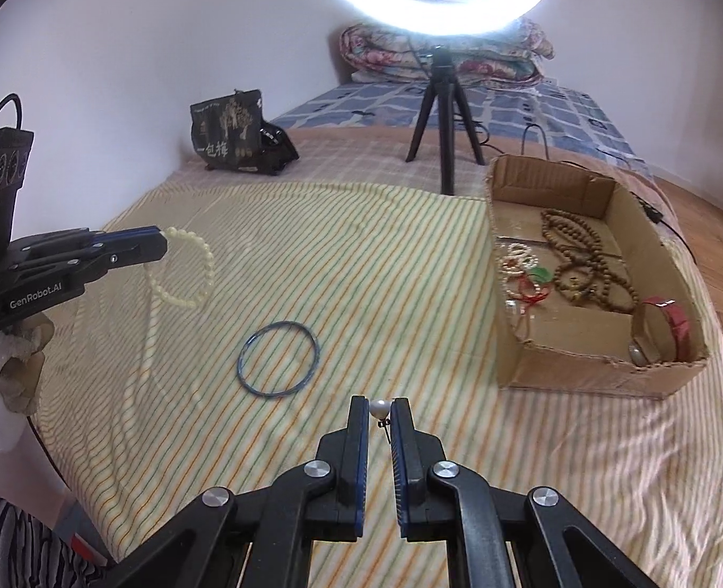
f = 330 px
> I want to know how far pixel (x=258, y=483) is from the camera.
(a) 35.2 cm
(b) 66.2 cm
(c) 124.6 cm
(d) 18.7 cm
d
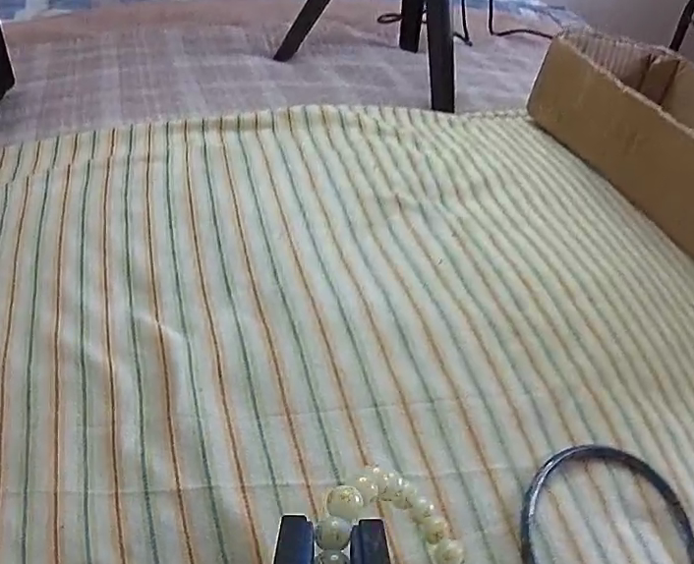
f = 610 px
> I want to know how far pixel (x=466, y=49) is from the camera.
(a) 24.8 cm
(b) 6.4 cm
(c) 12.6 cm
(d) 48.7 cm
d
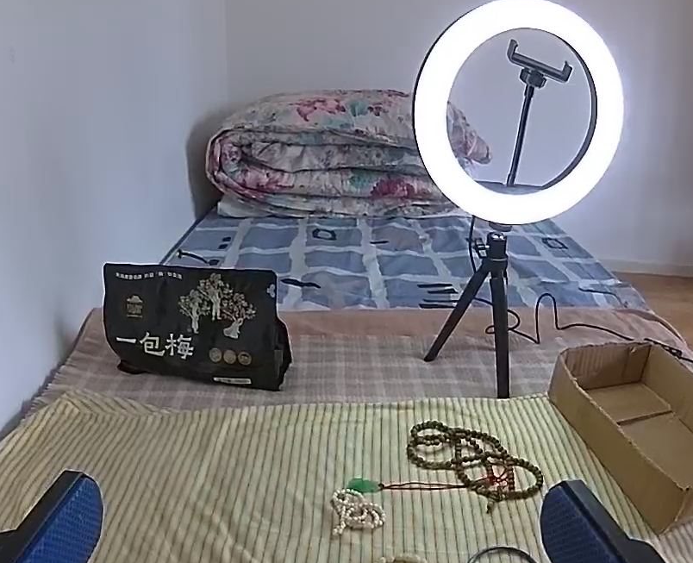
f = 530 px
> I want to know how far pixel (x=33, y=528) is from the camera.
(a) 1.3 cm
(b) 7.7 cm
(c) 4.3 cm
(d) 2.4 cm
b
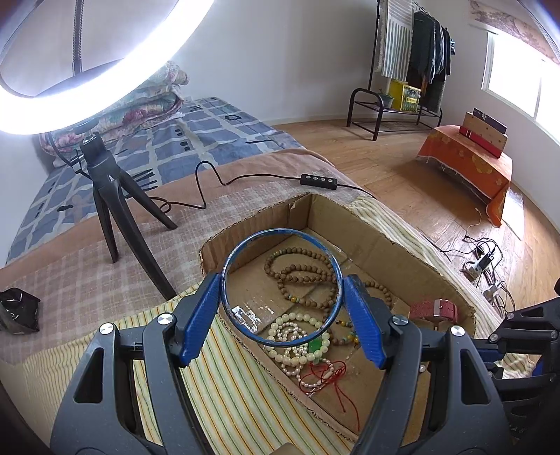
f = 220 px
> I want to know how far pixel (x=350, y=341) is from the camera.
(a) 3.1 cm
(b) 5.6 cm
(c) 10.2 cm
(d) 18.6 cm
d
